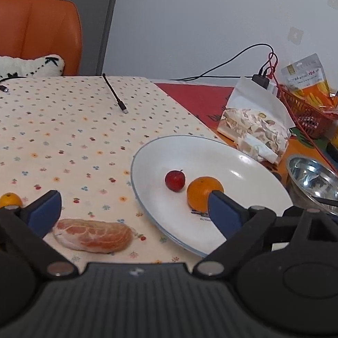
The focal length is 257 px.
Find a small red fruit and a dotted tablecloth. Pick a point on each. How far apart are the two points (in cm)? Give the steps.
Small red fruit: pixel (175, 180), depth ≈ 29.2 cm
Dotted tablecloth: pixel (1, 137), depth ≈ 32.0 cm
Gap in the image plane ≈ 23.7 cm
Depth gap = 32.0 - 29.2 = 2.8 cm
Total distance = √(gap in the image plane² + depth gap²) = √(23.7² + 2.8²) = 23.9 cm
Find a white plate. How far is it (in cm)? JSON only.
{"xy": [242, 175], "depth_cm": 32.9}
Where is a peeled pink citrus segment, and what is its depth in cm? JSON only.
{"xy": [93, 235], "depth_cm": 20.2}
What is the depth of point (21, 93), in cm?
44.6
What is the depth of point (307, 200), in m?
0.27
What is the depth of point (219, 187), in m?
0.27
